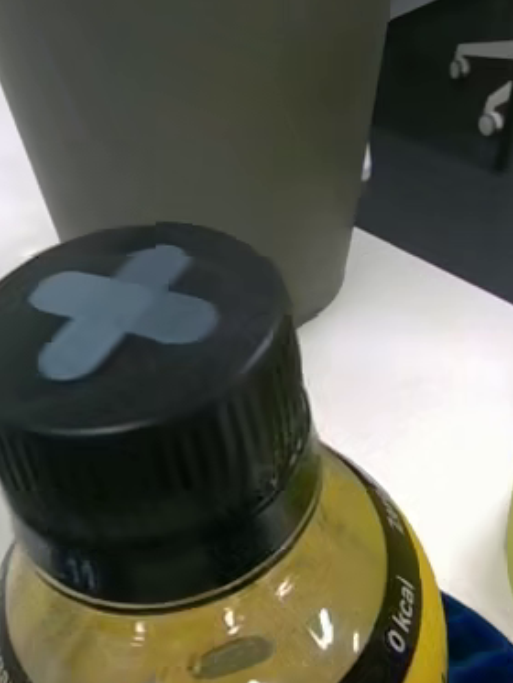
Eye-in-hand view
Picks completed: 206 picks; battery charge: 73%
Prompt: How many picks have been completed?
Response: 206 picks

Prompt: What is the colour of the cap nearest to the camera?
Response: Black

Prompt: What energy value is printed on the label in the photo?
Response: The label reads 0 kcal.

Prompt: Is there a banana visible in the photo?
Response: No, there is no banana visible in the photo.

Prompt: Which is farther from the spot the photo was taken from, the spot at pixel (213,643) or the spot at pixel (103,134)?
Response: The spot at pixel (103,134) lies farther out.

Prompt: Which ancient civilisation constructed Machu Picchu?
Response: Machu Picchu was constructed by the Inca civilisation.

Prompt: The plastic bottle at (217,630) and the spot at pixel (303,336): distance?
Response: About 30.0 centimeters apart.

